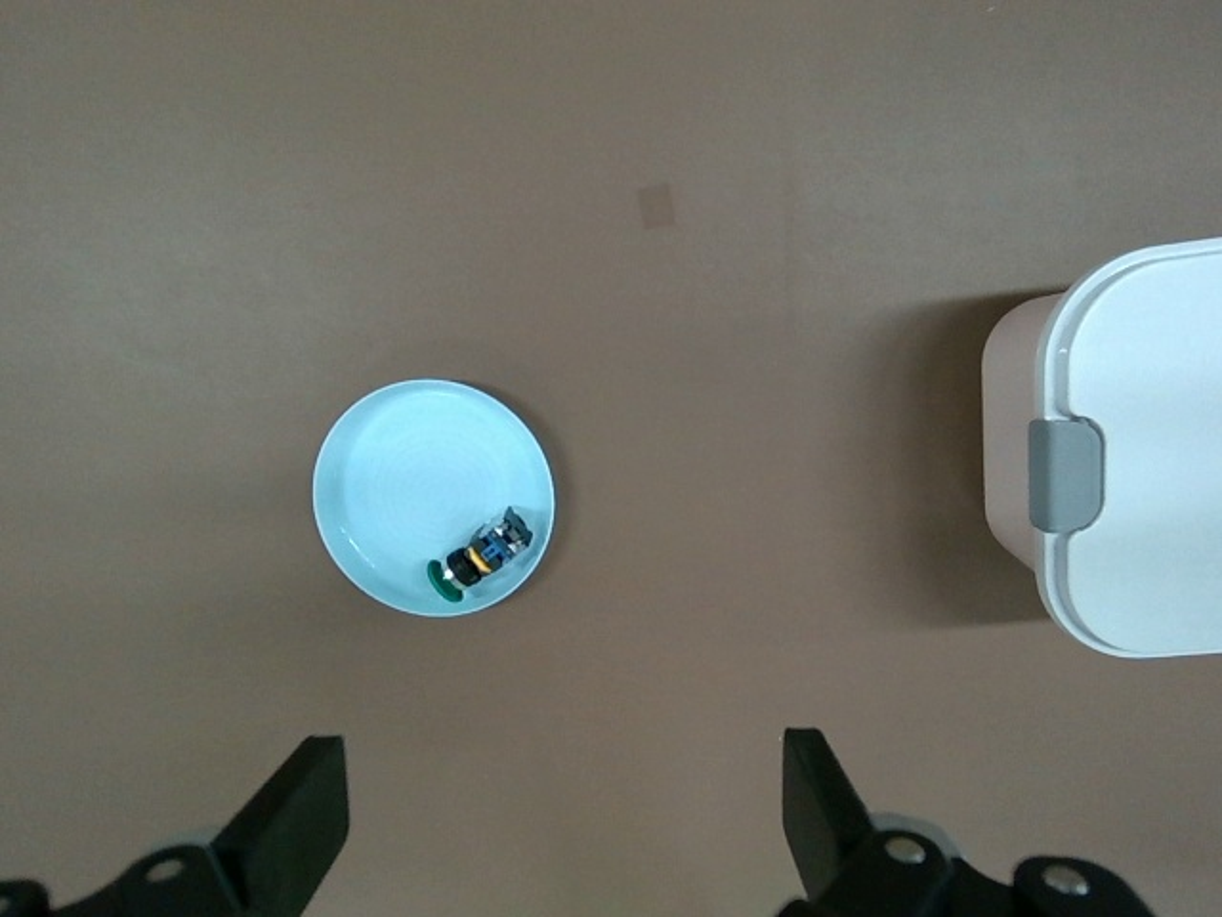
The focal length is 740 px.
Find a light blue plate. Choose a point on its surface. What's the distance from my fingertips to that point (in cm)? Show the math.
Where the fingertips would meet: at (570, 746), depth ≈ 16.4 cm
Light blue plate: at (426, 459), depth ≈ 57.2 cm
Forward = object depth − fingertip depth = 57.2 − 16.4 = 40.8 cm
Right of the fingertips ≈ -13.7 cm
Down from the fingertips ≈ -6.8 cm
Straight-line distance = √(forward² + right² + down²) = √(40.8² + (-13.7)² + (-6.8)²) = 43.6 cm
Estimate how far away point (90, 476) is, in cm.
58.5
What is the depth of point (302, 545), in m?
0.591
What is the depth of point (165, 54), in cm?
53.0
